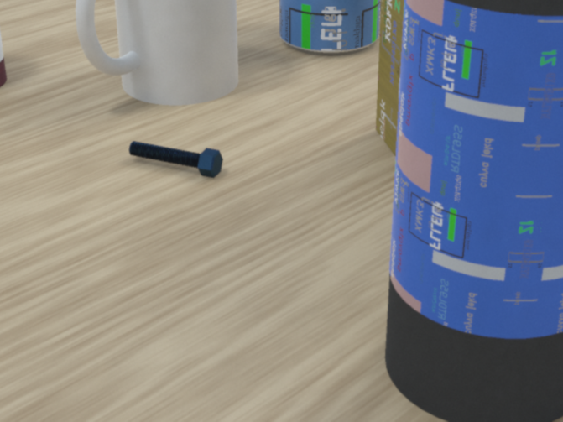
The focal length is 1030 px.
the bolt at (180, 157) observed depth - 52.4 centimetres.
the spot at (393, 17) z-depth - 51.7 centimetres.
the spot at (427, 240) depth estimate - 33.6 centimetres.
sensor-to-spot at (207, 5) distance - 57.6 centimetres.
